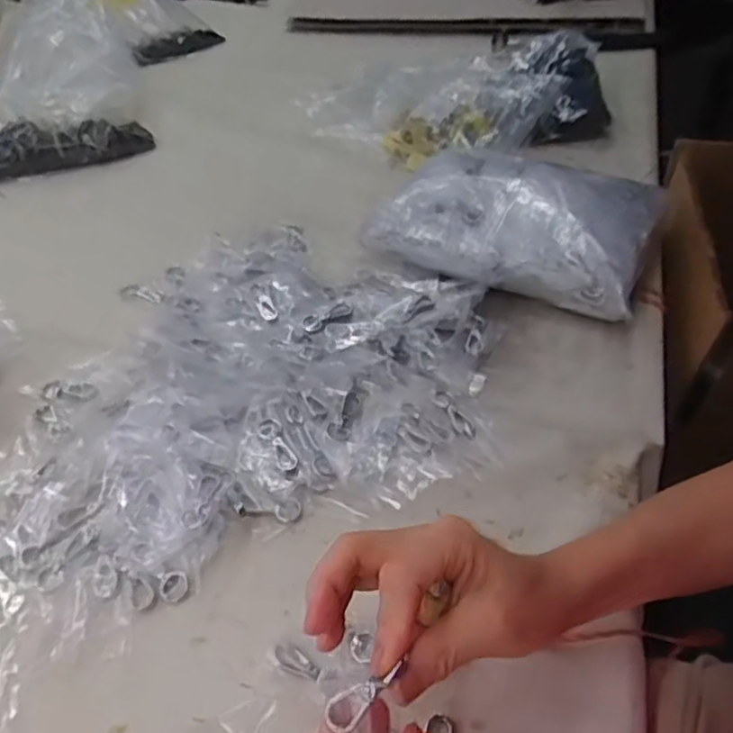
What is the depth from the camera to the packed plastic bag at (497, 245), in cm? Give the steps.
Opposite edges: (380, 209), (636, 284)
Actual size across the view: about 25.0 cm
Apparent size = sqrt((636 - 380)^2 + (284 - 209)^2) = 267 px
Focal length: about 660 px
Distance from the camera = focal length * actual size / apparent size = 660 * 25.0 / 267 = 61.8 cm
